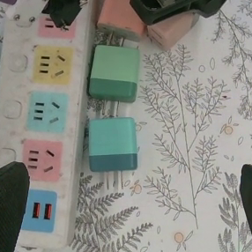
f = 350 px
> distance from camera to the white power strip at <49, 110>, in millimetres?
It's about 299 millimetres away.
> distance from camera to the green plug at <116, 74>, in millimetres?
It's about 302 millimetres away.
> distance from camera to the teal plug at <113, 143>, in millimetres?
It's about 296 millimetres away.
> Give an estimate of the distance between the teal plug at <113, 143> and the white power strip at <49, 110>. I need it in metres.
About 0.062 metres, straight-line.
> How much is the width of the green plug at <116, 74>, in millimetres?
Best guess: 42 millimetres.
